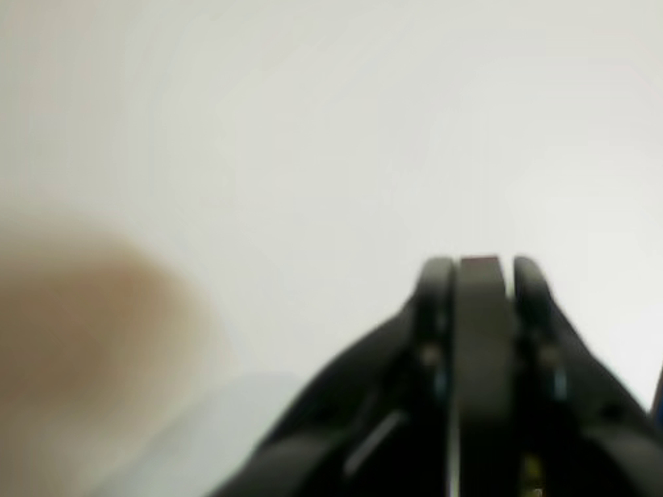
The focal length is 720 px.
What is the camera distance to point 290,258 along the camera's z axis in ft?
0.613

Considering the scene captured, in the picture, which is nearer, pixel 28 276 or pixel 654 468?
pixel 654 468

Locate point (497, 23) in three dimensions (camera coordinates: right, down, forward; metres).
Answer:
(0.045, -0.060, 0.195)

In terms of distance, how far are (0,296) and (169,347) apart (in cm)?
4.1

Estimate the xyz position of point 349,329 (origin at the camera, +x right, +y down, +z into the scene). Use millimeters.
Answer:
(5, 21, 183)

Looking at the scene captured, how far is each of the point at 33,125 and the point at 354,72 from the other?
0.260 feet

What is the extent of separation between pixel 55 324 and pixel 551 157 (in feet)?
0.429

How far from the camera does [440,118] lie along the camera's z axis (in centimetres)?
19.1

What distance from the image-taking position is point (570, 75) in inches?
7.54

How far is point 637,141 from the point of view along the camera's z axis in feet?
0.614

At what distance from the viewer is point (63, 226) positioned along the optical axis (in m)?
0.192

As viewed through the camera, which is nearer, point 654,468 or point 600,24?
point 654,468

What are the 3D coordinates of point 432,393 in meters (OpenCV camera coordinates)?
(0.013, 0.019, 0.091)

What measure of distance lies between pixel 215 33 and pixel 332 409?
137mm

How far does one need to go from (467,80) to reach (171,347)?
10.2 centimetres

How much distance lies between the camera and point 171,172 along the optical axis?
0.193 metres

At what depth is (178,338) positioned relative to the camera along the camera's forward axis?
18.5cm

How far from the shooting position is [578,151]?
188mm

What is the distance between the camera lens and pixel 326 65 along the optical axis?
0.196m
